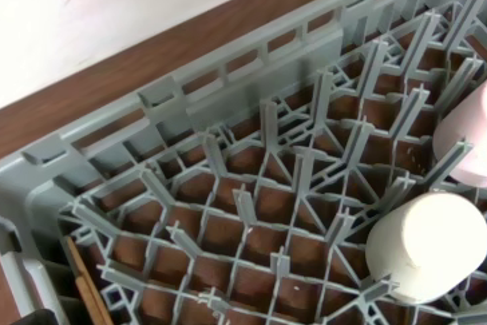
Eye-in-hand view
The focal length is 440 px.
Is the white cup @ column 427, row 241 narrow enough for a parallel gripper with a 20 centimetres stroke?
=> yes
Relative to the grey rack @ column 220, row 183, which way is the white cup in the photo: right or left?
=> right
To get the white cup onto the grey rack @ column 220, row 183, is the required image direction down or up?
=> up
